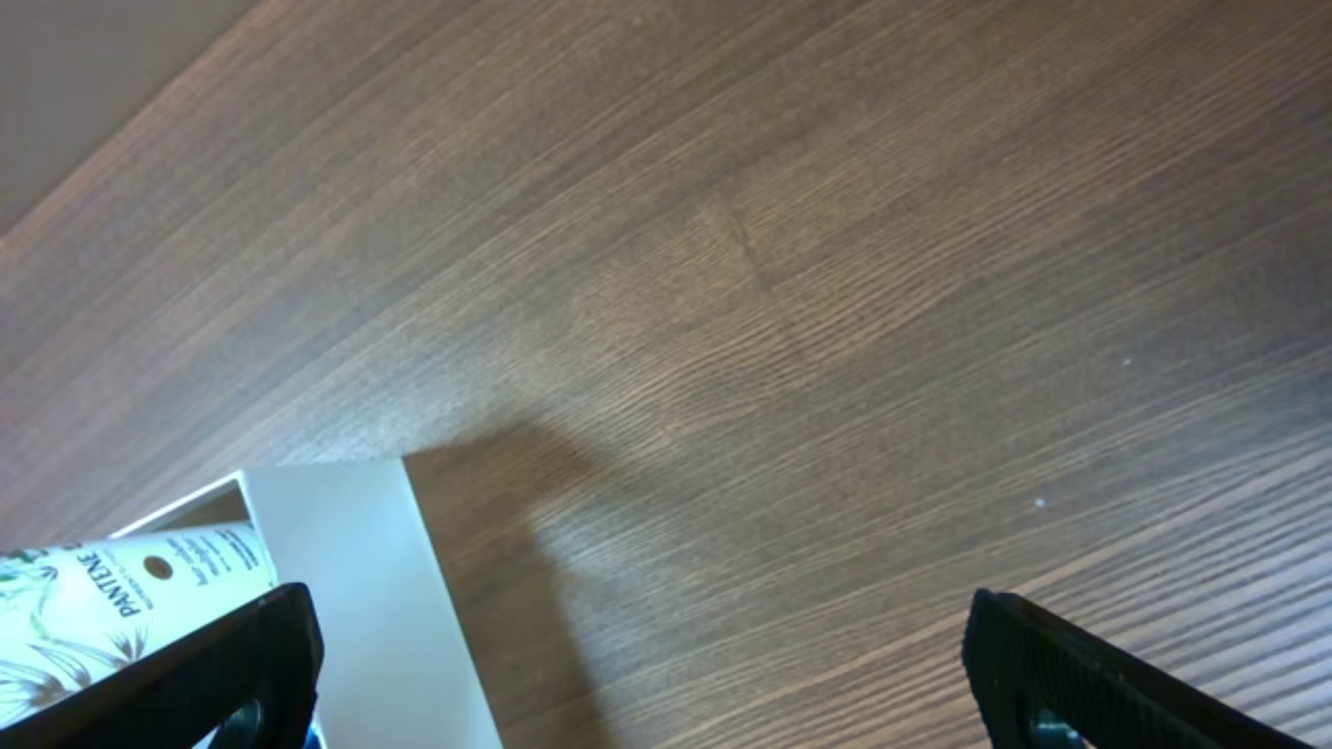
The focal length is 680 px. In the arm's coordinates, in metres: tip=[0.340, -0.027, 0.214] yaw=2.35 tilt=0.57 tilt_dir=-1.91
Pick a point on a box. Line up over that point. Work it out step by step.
Box: at (336, 512)
Going straight down, the gripper lands at: (795, 487)
Gap right in the image ~ -0.208 m
Gap up in the image ~ -0.014 m
Image right, in the arm's axes = (cos(yaw), sin(yaw)) = (cos(2.35), sin(2.35)) = (-0.703, 0.711)
Image up, in the arm's axes = (-sin(yaw), cos(yaw)) = (-0.711, -0.703)
Move = gap right * image right + gap up * image up = -0.208 * (-0.703, 0.711) + (-0.014) * (-0.711, -0.703) = (0.156, -0.138) m
New position = tip + move = (0.340, -0.027) + (0.156, -0.138) = (0.496, -0.165) m
Length of the move = sqrt(0.156**2 + (-0.138)**2) = 0.208 m
Lined up before the move (within 0.02 m)? 0.208 >= 0.02, so no
